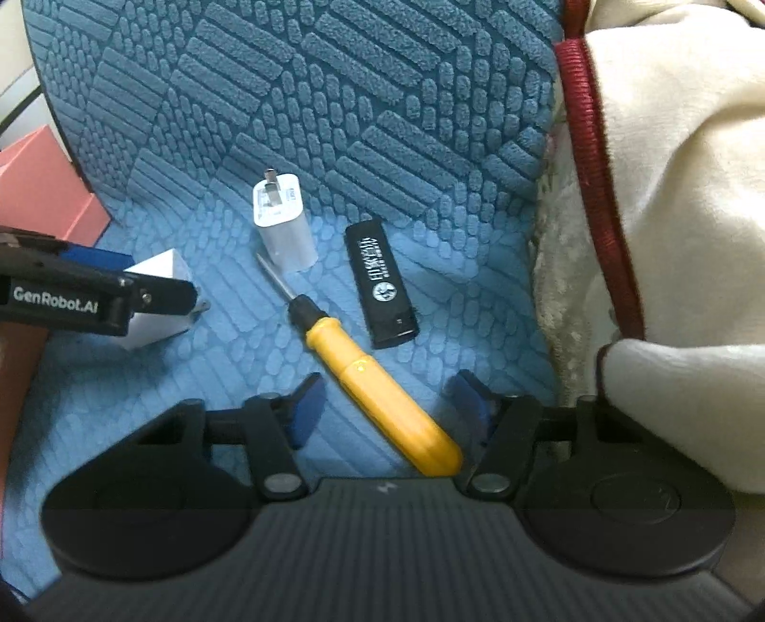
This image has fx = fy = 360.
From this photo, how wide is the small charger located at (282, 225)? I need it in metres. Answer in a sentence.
I'd say 0.028 m.
